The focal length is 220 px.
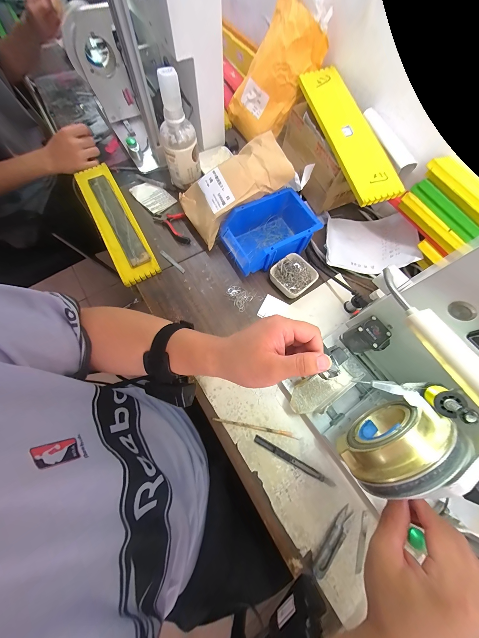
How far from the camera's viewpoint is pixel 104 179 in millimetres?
541

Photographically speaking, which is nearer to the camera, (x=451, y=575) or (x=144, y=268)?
(x=451, y=575)

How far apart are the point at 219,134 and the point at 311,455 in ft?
2.489

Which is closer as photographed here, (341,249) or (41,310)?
(41,310)

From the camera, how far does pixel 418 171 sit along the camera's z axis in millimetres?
443

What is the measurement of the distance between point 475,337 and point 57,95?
3.772ft

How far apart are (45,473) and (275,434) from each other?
308 millimetres

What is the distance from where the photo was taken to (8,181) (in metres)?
0.532

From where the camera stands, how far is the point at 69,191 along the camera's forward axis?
59.1 centimetres

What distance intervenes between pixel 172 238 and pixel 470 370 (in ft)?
1.708

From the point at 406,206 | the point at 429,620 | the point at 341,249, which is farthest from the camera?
the point at 341,249

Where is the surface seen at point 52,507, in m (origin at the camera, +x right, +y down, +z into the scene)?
(-0.159, 0.160, 0.186)

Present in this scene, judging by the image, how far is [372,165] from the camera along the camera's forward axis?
0.406 metres

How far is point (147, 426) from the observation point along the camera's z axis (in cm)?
37.5

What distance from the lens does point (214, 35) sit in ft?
1.342

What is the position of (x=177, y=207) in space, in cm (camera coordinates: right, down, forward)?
(-15.3, -27.6, 54.3)

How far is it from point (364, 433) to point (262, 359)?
17.3cm

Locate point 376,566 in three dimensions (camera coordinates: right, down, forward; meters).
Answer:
(0.135, 0.243, 0.216)

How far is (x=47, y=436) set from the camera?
21.1 centimetres

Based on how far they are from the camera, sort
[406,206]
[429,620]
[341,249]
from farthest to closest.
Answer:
[341,249], [406,206], [429,620]

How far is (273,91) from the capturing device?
1.714ft

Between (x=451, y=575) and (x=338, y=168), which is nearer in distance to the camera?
(x=451, y=575)

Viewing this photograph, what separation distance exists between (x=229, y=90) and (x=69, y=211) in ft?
1.874
